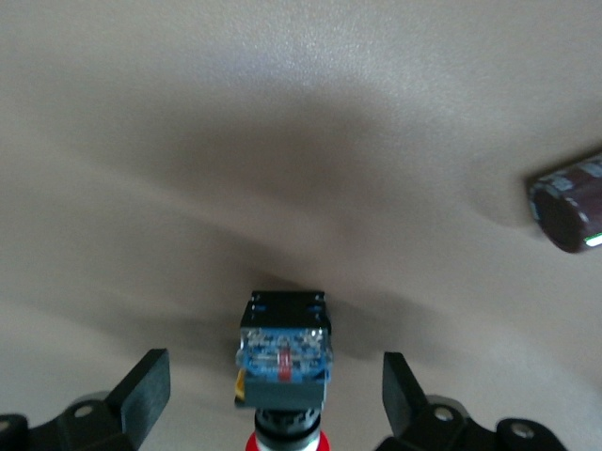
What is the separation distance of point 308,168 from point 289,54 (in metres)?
0.04

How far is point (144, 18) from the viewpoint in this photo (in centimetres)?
12.4

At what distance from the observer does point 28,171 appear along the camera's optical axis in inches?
5.61

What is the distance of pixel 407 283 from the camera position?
0.15 m

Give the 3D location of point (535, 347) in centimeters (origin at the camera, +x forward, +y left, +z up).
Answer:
(16.5, -10.6, -5.5)

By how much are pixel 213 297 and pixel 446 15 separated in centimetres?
14.0

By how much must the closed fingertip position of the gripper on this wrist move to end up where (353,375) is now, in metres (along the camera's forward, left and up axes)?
(0.008, -0.034, -0.011)

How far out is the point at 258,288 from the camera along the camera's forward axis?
15.8cm

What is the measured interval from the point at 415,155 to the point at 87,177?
0.13m

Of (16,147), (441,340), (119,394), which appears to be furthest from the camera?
(441,340)

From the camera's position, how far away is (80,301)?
162mm

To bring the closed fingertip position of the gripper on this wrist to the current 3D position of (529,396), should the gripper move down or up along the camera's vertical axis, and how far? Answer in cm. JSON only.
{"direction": "down", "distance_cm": 2.2}

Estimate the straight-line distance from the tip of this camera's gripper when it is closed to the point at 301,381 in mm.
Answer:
26

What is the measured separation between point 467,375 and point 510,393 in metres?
0.02

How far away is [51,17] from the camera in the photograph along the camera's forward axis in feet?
0.41

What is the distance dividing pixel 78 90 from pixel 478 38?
14.4cm

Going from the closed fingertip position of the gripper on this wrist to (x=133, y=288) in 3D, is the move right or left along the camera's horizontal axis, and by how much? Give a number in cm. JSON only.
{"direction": "left", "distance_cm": 6.4}

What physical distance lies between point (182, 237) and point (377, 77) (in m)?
0.10

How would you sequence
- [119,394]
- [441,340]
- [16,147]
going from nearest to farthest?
[119,394] → [16,147] → [441,340]

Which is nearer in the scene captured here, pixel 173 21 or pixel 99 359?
pixel 173 21

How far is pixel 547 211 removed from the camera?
132 millimetres

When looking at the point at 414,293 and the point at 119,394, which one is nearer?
the point at 119,394

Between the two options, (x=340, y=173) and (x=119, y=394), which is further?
(x=340, y=173)

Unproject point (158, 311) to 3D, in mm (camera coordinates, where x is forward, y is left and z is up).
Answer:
(163, 65, -38)

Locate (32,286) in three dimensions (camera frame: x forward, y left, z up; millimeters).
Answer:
(160, 120, -26)

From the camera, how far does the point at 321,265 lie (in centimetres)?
15.4

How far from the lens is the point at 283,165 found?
0.459 feet
